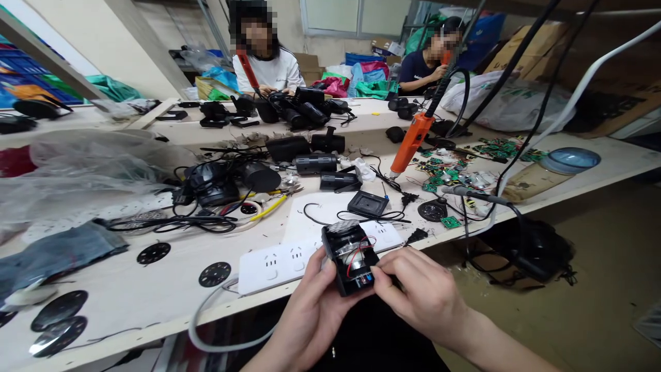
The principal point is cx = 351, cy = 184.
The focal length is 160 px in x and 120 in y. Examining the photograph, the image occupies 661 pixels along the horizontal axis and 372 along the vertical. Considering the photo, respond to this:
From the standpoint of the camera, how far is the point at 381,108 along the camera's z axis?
3.200 feet

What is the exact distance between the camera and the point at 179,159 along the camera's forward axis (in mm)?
447

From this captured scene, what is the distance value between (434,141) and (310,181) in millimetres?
555

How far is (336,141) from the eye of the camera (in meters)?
0.546

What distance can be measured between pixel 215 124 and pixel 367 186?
731 millimetres

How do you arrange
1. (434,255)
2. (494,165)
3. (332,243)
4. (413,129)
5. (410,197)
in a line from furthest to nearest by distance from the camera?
(434,255), (494,165), (410,197), (413,129), (332,243)

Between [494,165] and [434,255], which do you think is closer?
[494,165]

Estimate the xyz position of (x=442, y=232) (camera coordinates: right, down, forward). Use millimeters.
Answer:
(202, 142, 364)

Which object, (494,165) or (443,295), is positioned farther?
(494,165)

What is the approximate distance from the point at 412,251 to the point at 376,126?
76.6 cm

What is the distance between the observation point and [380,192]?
0.445 metres

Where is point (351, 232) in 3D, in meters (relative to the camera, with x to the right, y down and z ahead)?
(0.000, 0.104, 0.269)

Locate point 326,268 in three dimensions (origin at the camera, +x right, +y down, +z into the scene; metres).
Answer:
(-0.030, 0.132, 0.194)

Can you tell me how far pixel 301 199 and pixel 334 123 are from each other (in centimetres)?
57.0

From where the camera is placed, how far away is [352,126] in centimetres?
76.8

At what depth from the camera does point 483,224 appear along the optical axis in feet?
1.285

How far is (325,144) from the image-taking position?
0.526 m

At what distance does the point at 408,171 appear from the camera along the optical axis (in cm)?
53.2

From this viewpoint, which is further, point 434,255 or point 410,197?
point 434,255

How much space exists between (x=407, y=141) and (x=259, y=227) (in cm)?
37.7

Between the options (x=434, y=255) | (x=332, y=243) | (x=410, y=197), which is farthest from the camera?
(x=434, y=255)

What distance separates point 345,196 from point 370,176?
11.1 centimetres

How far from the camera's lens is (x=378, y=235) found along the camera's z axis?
32.3cm
